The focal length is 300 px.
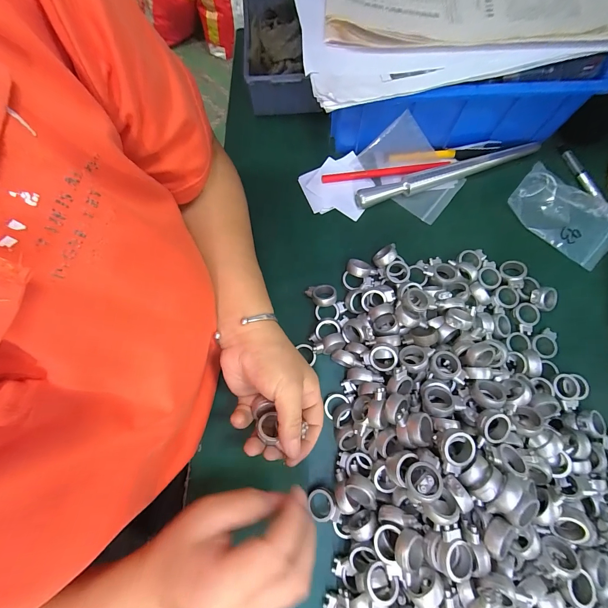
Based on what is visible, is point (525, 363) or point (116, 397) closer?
point (116, 397)

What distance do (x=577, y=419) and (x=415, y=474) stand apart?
182 millimetres

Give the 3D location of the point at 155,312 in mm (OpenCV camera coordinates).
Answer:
(-93, 5, 189)

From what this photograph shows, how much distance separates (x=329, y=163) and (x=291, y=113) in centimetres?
9.9

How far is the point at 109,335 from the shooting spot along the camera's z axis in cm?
16.7

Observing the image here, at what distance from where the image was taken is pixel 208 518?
0.201 m

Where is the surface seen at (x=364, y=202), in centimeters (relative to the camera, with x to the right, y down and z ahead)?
(7.0, -11.7, 34.1)

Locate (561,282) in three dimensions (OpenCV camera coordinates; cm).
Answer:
(29.4, -2.5, 32.8)

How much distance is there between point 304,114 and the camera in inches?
15.64

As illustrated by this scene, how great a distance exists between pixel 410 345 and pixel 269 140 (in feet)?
1.105

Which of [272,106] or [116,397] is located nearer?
[116,397]

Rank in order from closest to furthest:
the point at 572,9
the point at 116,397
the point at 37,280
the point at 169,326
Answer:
1. the point at 37,280
2. the point at 116,397
3. the point at 169,326
4. the point at 572,9

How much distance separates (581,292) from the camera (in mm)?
321

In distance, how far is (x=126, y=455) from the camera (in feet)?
0.616

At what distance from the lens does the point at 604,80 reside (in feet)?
0.935

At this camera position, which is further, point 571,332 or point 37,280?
point 571,332

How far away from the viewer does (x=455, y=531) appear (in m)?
0.211

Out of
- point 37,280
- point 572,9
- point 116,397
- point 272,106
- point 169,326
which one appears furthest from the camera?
point 272,106

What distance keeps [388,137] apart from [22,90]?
31.9cm

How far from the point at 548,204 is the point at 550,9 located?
0.591ft

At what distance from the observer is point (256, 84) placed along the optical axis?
1.156ft

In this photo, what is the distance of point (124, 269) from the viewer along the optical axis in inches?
6.46

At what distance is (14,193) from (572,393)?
1.414 ft
